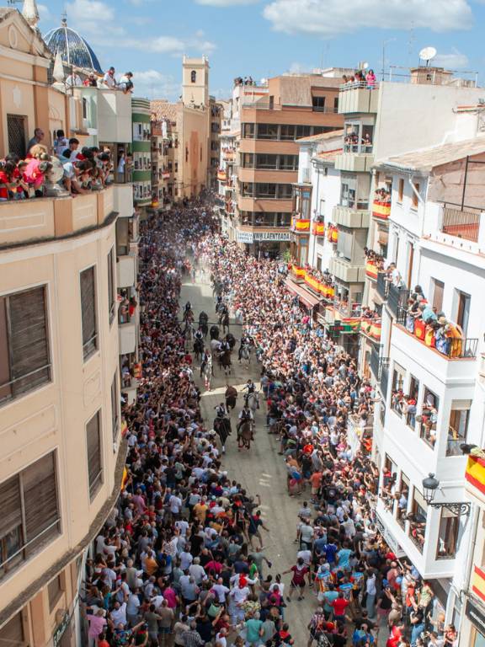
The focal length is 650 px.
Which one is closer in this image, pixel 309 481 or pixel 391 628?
pixel 391 628

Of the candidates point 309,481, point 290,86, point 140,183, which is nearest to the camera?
point 309,481

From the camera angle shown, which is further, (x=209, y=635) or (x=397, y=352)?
(x=397, y=352)

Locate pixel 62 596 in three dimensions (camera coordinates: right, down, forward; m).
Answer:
(-3.08, 4.67, 11.20)

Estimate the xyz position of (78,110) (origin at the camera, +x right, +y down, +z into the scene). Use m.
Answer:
(-3.89, -5.05, 15.56)

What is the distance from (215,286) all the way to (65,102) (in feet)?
105

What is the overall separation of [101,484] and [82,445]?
1.36 m

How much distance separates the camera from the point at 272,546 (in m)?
17.8

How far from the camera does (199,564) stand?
1498 centimetres

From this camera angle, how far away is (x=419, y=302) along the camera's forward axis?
53.6 ft

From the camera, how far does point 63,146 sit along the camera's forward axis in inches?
447

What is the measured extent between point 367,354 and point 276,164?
921 inches

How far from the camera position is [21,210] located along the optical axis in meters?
8.10

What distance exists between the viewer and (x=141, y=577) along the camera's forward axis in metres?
14.1

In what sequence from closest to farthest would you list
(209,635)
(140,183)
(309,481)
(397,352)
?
(209,635), (397,352), (309,481), (140,183)

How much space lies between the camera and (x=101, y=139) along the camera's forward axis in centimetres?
1914

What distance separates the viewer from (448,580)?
595 inches

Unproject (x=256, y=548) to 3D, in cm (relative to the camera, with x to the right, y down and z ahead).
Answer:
(37, 601, 1753)

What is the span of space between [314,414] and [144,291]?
55.5ft

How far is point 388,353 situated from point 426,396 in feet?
24.1

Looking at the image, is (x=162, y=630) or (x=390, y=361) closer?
(x=162, y=630)

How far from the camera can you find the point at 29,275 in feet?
27.1

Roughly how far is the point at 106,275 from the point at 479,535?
9474 mm
